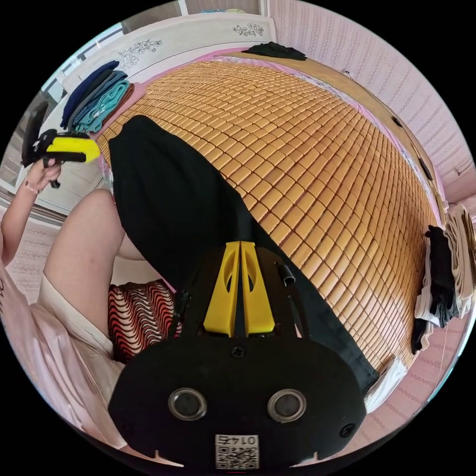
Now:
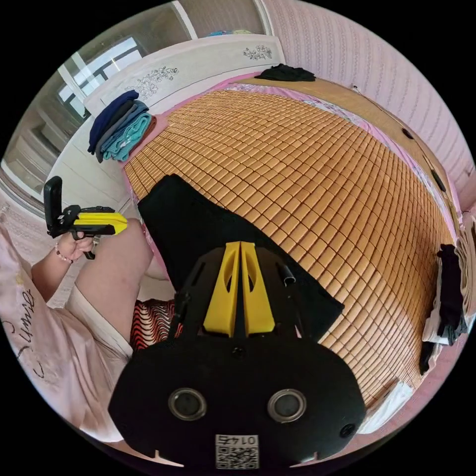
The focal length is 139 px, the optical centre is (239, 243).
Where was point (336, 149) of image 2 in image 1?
[327, 119]
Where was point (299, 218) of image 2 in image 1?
[293, 178]
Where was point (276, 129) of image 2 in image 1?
[265, 94]
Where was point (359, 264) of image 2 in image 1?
[358, 231]
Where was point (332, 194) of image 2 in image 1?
[326, 158]
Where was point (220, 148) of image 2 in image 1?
[204, 108]
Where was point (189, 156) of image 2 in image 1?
[168, 118]
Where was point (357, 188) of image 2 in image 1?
[350, 156]
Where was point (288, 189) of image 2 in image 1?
[281, 148]
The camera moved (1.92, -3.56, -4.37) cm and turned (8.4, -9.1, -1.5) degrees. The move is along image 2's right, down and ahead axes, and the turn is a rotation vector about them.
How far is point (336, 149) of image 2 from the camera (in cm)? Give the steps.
Match in image 1: (327, 119)
Lens distortion: too large to triangulate
Depth ≈ 31.8 cm
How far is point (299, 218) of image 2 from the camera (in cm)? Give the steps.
Match in image 1: (293, 178)
Lens distortion: too large to triangulate
Depth ≈ 28.6 cm
